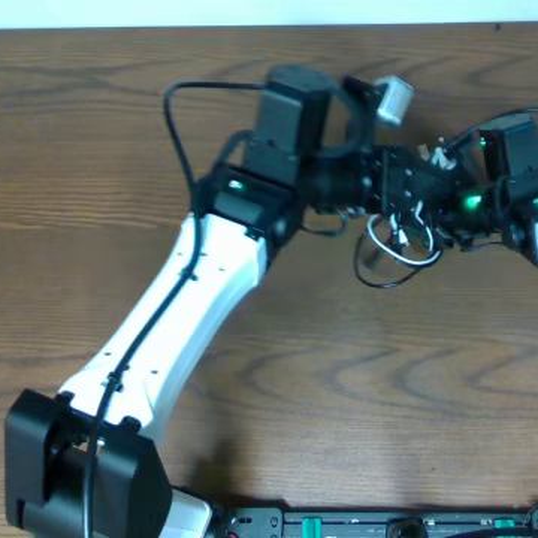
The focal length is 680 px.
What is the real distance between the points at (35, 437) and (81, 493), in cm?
6.1
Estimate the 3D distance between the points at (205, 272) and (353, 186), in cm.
18.8
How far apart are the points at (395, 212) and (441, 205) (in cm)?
17.9
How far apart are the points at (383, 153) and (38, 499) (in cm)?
38.7
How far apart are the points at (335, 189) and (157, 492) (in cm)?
30.0
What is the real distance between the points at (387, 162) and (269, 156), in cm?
10.9
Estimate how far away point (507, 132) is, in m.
0.700
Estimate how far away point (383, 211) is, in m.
0.624
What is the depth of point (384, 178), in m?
0.618
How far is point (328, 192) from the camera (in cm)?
61.9
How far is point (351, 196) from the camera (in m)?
0.631
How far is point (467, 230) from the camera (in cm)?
79.8
